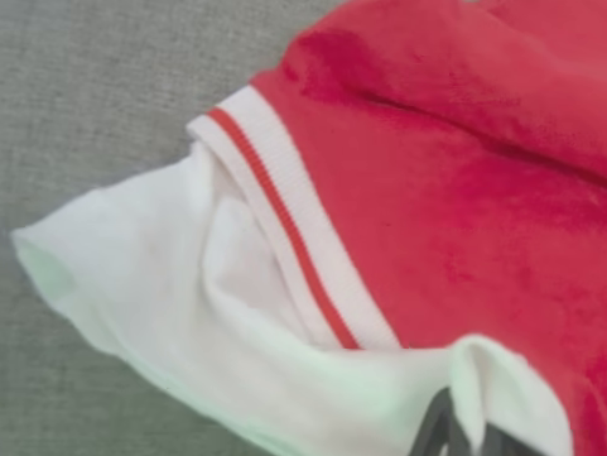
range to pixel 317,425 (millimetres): 127
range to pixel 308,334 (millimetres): 138
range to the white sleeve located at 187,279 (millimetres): 135
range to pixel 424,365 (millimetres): 122
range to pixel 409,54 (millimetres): 160
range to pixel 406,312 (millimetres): 144
